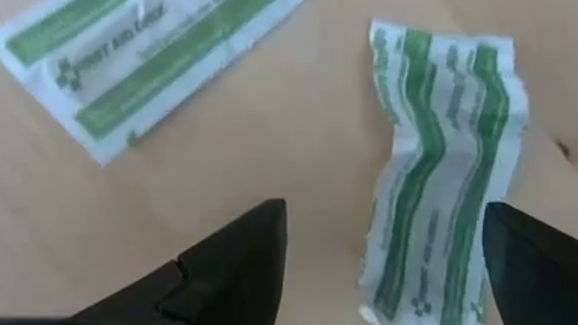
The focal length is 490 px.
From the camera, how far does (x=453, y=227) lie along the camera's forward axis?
0.123 m

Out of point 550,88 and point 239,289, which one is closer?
point 239,289

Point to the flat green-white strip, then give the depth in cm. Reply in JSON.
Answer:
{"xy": [183, 3], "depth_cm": 11.2}

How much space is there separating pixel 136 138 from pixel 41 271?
0.111 feet

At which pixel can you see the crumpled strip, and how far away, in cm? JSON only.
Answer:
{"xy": [442, 173], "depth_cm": 11.9}

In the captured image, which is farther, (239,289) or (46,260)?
(46,260)

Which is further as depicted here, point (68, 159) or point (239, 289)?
point (68, 159)

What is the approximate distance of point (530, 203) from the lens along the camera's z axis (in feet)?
0.428

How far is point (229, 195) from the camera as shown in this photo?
117mm

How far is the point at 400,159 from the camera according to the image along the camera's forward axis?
118 millimetres

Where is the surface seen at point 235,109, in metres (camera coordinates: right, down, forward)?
(-0.012, -0.012, 0.116)

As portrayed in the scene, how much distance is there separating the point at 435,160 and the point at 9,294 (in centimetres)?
9.8

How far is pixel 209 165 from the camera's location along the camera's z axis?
0.379 ft

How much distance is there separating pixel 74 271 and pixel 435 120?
8.9 centimetres

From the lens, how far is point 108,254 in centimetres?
11.3

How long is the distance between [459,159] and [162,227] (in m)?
0.073

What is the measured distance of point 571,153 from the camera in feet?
0.434

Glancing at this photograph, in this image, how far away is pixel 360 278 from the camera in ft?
0.400

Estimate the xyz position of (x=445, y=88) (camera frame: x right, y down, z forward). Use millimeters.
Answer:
(39, -19, 119)
